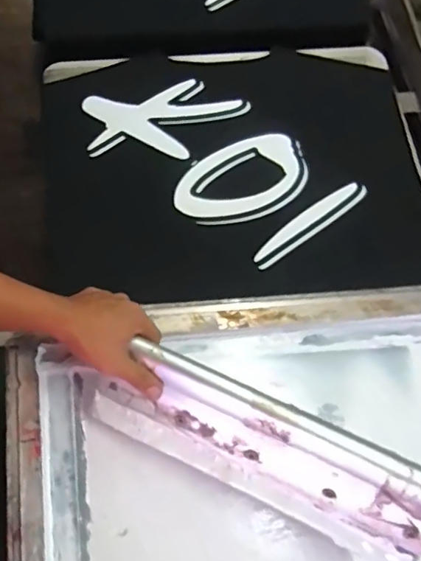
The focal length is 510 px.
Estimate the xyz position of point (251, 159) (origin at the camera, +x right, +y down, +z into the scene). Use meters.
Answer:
(0.052, -0.186, 0.772)

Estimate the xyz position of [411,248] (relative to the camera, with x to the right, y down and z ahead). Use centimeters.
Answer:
(27.5, -5.2, 78.7)

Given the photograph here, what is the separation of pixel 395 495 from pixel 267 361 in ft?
0.688

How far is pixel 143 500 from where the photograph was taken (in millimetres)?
591

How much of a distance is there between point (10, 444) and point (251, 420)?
26.6cm

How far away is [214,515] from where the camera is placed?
607 mm

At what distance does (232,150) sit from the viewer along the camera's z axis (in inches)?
30.35

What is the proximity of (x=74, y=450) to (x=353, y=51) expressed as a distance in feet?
2.498

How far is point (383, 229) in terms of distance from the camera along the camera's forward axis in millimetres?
784

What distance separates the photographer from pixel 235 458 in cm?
55.8

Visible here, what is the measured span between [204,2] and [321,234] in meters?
0.447

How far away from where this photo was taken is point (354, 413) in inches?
27.24

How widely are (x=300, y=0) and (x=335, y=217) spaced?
0.398 m

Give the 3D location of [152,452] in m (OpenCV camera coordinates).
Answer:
(-0.077, 0.200, 0.610)

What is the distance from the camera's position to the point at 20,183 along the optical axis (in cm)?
141.8

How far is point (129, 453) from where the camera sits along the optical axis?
0.607 meters

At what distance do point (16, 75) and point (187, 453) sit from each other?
1398mm

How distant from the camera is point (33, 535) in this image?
527 millimetres
